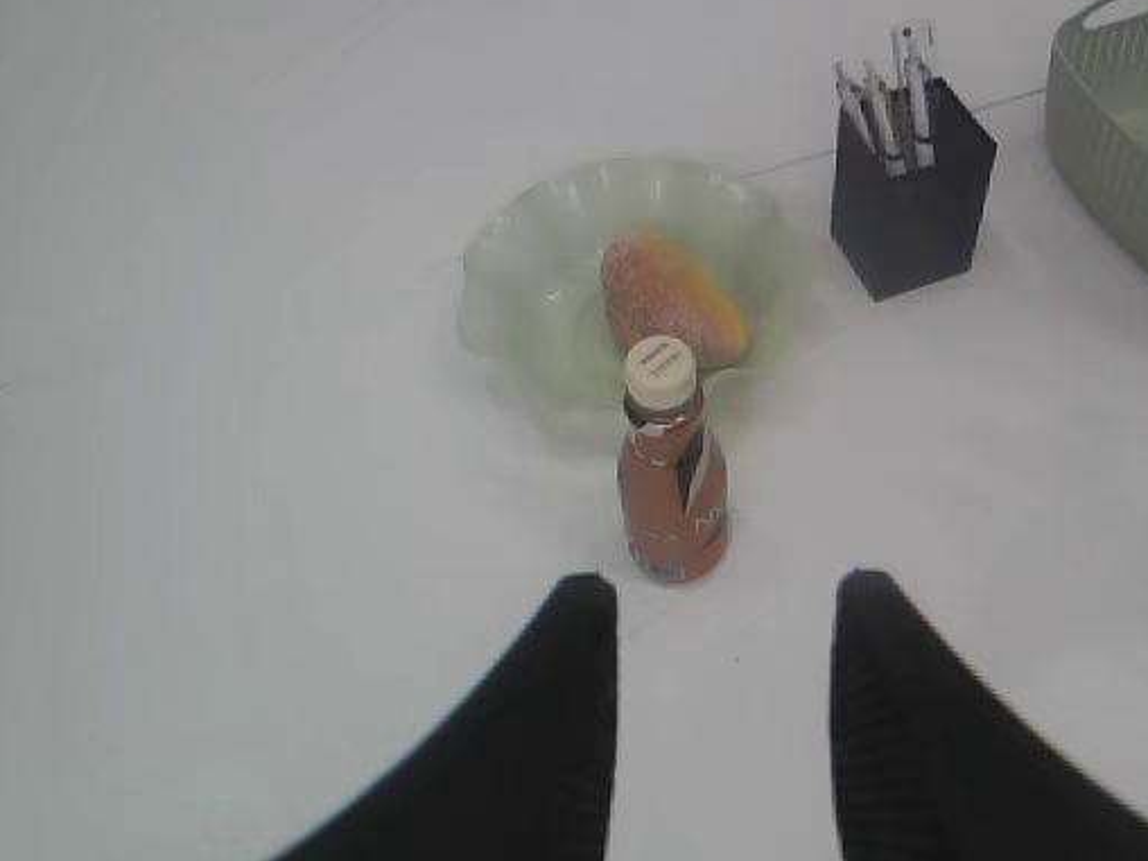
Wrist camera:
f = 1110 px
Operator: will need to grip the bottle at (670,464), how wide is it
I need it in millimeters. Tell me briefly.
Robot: The real width of the bottle at (670,464) is roughly 52 millimeters.
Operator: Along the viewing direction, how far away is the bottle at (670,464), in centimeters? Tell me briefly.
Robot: In this image, the depth of the bottle at (670,464) is roughly 53.9 centimeters.
